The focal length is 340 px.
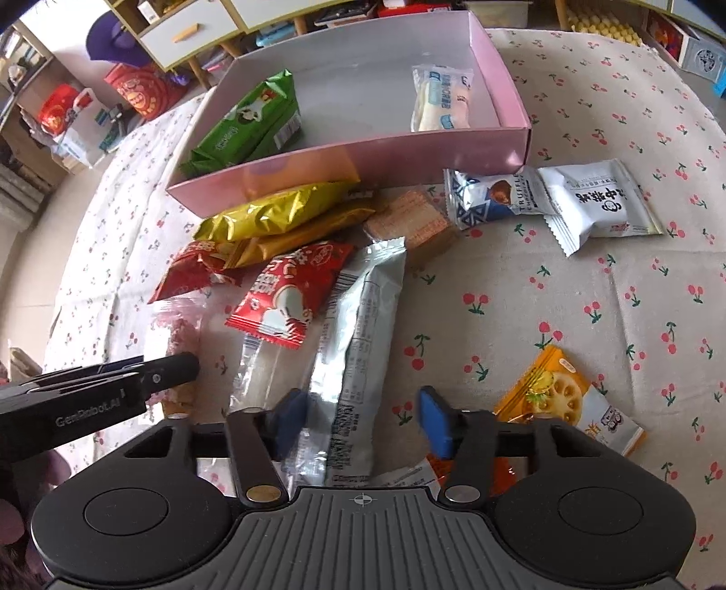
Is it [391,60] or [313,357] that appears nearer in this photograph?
[313,357]

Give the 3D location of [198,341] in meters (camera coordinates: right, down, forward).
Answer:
(-0.112, 0.019, 0.210)

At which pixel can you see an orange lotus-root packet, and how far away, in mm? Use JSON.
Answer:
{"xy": [558, 395], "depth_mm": 136}

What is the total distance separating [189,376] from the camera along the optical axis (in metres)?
0.18

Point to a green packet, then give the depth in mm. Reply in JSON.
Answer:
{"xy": [249, 125], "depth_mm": 205}

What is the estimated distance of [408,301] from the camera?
18.4 cm

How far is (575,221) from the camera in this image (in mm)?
156

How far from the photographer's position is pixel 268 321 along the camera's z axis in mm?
163

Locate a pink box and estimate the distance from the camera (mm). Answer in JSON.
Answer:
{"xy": [363, 159], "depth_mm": 188}

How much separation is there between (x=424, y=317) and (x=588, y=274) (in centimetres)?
9.9

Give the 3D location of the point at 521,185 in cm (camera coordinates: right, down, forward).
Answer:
(8.9, -7.2, 16.7)

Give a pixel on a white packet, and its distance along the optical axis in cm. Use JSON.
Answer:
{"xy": [440, 98], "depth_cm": 20.0}

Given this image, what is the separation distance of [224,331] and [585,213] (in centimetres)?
23.0

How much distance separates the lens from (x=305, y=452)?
0.451 feet

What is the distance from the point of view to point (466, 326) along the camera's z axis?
0.17m

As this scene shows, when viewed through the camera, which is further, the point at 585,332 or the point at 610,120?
the point at 610,120

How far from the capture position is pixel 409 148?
0.18 m

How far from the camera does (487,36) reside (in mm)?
189

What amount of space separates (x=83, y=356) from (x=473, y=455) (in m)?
0.37

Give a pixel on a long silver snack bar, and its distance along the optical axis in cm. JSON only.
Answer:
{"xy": [358, 359], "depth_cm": 15.1}

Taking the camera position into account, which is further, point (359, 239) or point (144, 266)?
point (144, 266)

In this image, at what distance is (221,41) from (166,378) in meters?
1.22

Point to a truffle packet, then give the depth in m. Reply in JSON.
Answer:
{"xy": [495, 198], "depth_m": 0.173}
